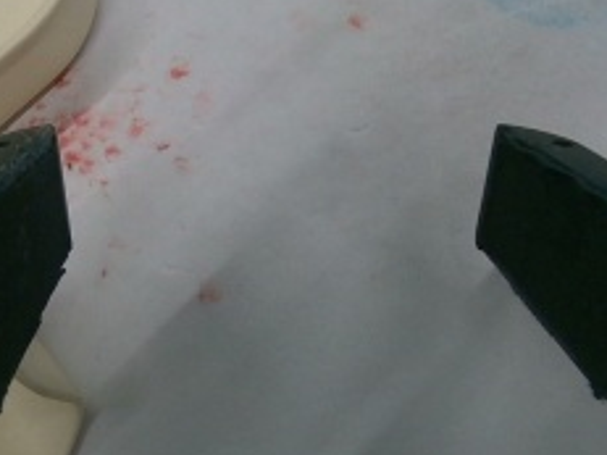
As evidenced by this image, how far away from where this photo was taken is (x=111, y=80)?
142mm

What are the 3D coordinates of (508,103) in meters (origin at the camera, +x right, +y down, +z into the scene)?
(0.044, -0.027, 0.127)

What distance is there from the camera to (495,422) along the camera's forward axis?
10.5 centimetres

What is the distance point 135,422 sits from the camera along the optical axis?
11.1 centimetres

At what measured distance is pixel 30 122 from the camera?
0.460ft

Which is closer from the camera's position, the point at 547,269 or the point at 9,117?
the point at 547,269

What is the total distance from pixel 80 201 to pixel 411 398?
0.084m

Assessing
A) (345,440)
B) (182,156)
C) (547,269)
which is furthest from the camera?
(182,156)

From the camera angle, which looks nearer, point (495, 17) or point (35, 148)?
point (35, 148)

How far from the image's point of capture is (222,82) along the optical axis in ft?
0.451

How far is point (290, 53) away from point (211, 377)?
7.8 cm

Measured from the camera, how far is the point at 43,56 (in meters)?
0.134

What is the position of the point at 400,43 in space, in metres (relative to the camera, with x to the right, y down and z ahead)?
(0.023, -0.043, 0.135)

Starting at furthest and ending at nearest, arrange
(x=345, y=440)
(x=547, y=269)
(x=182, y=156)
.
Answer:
(x=182, y=156) → (x=345, y=440) → (x=547, y=269)

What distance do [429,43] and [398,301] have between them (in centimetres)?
6.2

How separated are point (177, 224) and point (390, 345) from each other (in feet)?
0.170

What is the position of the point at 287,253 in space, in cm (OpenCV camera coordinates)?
(-0.4, 0.5, 12.0)

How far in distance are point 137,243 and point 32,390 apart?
3.7 centimetres

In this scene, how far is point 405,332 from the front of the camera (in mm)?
112

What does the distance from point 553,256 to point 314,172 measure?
0.056 m

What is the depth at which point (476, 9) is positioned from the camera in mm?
136

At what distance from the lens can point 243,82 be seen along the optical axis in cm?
13.7

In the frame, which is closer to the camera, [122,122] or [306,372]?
[306,372]
